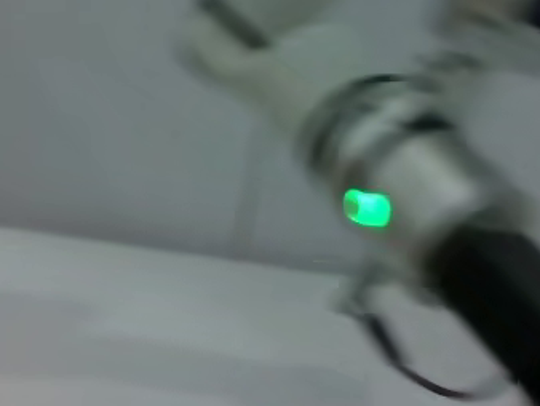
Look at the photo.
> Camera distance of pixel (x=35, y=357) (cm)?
59.6
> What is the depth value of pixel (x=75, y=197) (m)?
0.827
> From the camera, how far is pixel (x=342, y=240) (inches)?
33.7
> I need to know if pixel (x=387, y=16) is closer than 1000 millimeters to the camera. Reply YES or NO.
YES
